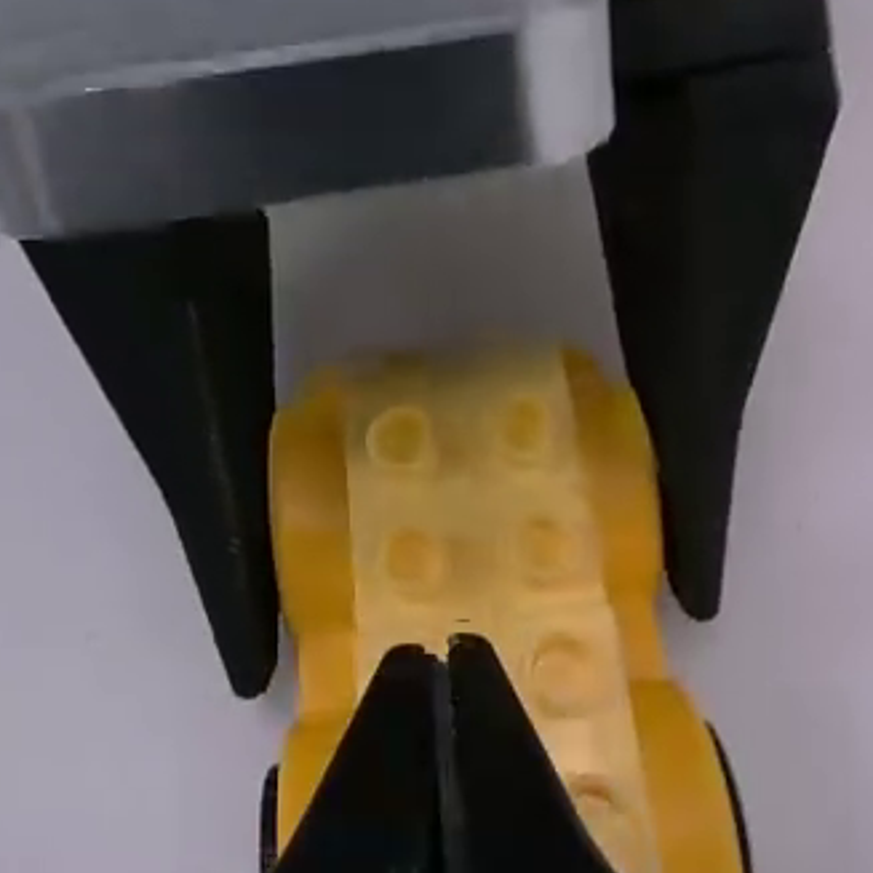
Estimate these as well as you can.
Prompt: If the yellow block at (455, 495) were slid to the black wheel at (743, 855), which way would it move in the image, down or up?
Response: Down.

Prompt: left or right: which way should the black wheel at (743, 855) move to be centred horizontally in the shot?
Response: Left.

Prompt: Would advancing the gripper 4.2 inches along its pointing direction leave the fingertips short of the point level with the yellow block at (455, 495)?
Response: No.

